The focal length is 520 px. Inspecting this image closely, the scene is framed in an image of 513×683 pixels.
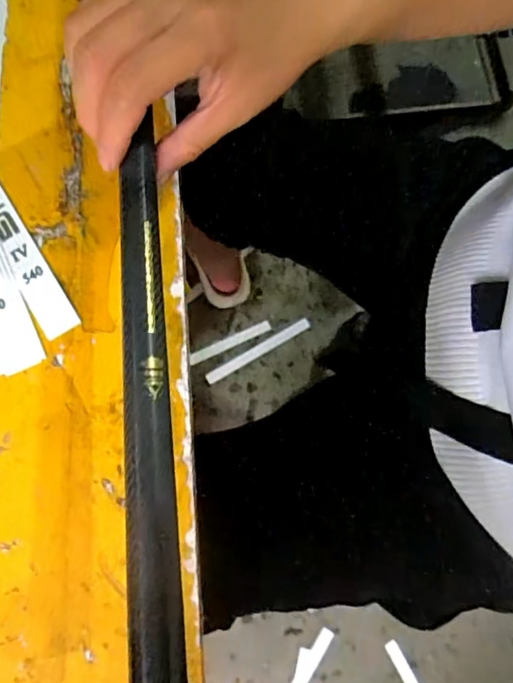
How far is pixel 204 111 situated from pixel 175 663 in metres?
0.23

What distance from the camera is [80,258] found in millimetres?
279

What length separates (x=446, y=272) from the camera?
39.3 cm

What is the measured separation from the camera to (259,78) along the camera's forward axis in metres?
0.24

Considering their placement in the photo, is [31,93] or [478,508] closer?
[31,93]

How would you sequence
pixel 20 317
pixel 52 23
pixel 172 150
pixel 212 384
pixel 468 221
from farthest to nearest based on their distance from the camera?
pixel 212 384 > pixel 468 221 > pixel 52 23 > pixel 20 317 > pixel 172 150

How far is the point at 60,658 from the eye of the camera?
0.24m

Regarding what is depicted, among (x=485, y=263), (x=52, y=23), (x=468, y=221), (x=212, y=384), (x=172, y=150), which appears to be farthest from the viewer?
(x=212, y=384)

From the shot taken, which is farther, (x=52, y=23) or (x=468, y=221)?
(x=468, y=221)

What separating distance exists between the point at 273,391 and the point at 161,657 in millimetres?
803

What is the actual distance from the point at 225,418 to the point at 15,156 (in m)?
0.72

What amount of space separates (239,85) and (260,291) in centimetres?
77.0

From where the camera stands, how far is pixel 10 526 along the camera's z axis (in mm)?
252

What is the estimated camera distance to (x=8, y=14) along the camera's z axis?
303 mm

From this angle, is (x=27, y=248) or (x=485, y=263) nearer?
(x=27, y=248)

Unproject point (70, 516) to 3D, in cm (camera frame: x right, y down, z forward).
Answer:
(-9.1, 8.4, 25.4)

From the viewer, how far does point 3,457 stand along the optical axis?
0.847 ft

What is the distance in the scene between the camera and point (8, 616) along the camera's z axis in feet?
0.80

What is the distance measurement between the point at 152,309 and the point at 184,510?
102mm

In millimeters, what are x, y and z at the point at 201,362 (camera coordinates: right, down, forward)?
(-106, 36, 973)

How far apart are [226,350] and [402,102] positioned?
608mm

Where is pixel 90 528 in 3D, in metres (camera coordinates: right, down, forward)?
(-0.080, 0.089, 0.253)

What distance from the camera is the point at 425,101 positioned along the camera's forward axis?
1.02m
